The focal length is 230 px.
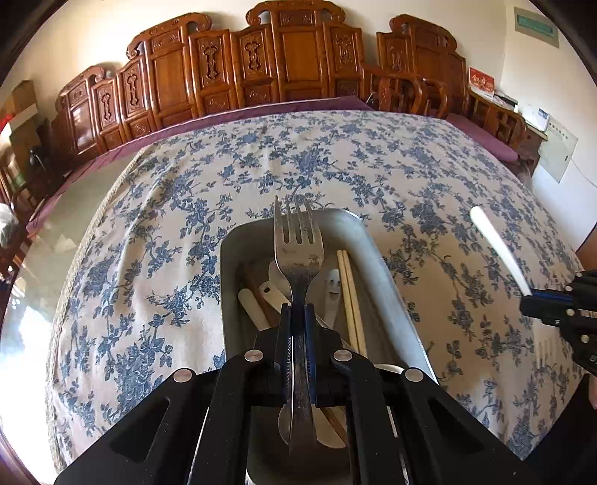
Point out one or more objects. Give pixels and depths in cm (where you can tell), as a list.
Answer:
- white handle [496, 246]
- metal fork [297, 243]: 15.0 cm
- grey metal utensil tray [377, 269]: 17.5 cm

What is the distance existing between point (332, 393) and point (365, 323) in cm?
13.3

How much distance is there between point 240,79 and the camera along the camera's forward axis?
0.907 meters

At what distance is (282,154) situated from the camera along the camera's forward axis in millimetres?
384

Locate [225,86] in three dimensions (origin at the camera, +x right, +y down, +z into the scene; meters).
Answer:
(-0.376, -0.871, 0.917)

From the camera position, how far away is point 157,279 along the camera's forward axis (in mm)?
227

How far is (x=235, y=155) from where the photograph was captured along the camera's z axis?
0.393 m

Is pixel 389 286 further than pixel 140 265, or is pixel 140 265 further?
pixel 140 265

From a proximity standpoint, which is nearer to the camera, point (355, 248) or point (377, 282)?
point (377, 282)

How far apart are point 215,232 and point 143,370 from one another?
7.08 inches

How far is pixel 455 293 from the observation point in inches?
7.88

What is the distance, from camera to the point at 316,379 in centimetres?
7.2

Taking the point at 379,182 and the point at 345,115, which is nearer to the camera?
the point at 379,182

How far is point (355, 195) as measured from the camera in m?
0.301

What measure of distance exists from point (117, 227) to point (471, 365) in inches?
19.87

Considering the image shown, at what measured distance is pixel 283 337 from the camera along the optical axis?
9.3 centimetres

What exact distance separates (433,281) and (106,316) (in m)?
0.372

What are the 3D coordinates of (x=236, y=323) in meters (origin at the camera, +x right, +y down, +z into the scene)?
(-0.049, 0.055, 0.171)
